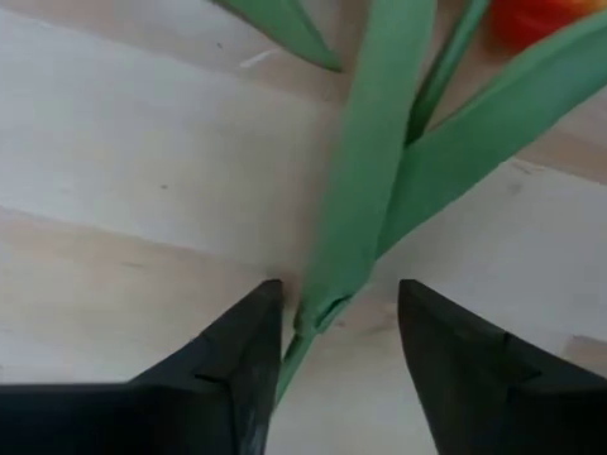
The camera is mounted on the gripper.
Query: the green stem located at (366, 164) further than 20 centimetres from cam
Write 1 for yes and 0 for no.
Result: 0
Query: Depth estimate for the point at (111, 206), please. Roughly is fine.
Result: Somewhere near 10 centimetres.
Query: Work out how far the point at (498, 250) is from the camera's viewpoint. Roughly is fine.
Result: Around 11 centimetres.
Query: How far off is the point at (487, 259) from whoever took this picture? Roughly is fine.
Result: About 11 centimetres from the camera.
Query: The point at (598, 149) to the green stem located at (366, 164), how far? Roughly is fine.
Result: Roughly 6 centimetres.
